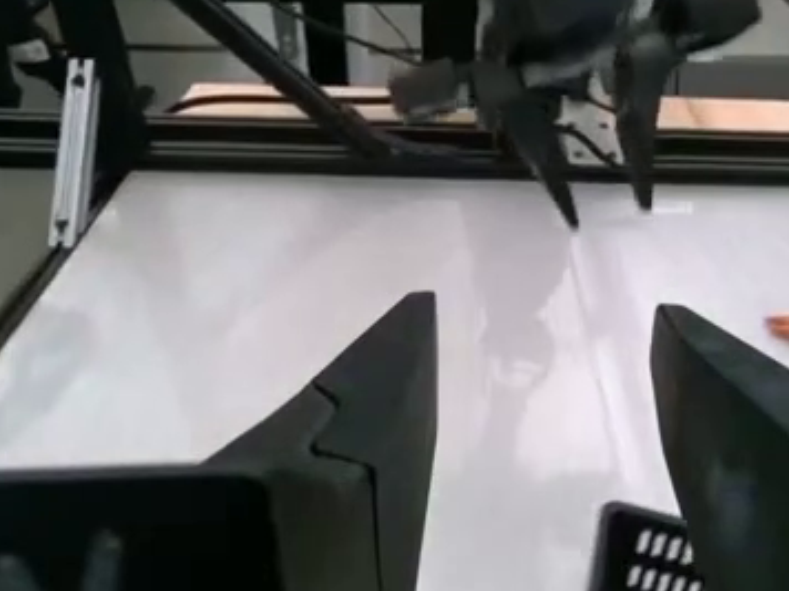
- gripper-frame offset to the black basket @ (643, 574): right 0.067 meters / down 0.219 meters / forward 0.158 meters
